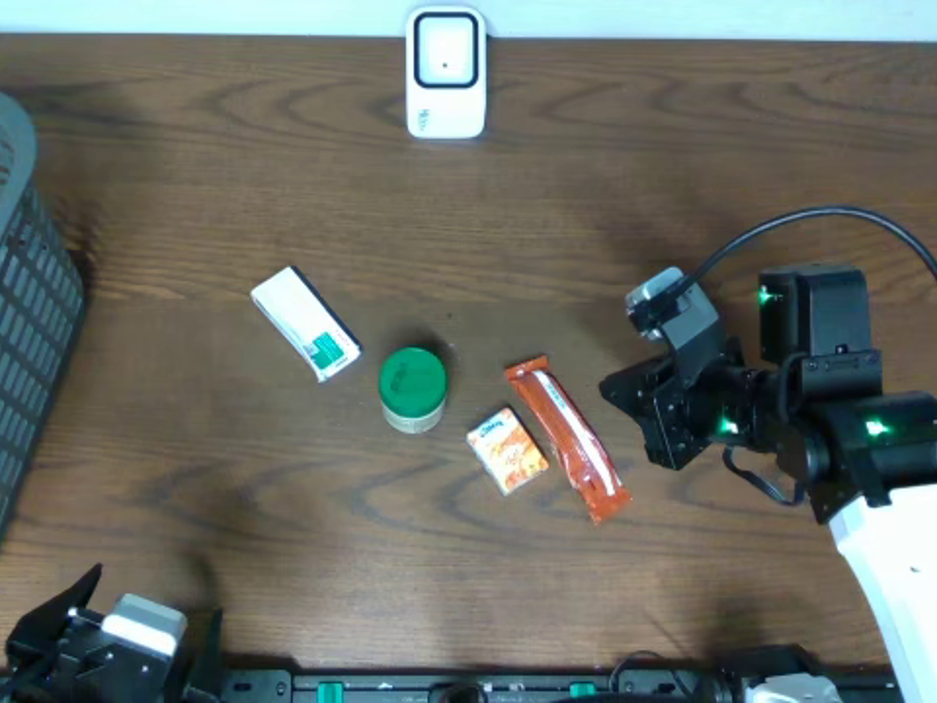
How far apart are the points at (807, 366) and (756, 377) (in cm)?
7.4
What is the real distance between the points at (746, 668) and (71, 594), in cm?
50.1
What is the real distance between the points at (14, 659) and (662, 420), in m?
0.449
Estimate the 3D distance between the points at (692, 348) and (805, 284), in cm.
13.8
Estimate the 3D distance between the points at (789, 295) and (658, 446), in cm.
14.8
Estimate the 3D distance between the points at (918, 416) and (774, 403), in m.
0.099
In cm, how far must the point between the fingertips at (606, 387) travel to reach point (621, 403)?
2.4
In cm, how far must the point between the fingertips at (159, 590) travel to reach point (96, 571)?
4.4
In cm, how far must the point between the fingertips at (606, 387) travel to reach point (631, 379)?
5.3
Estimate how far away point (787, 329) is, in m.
0.563
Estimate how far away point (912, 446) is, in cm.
48.6
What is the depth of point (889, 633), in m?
0.481
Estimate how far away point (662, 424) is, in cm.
63.1
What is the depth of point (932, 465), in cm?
48.0
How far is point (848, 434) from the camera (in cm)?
49.1
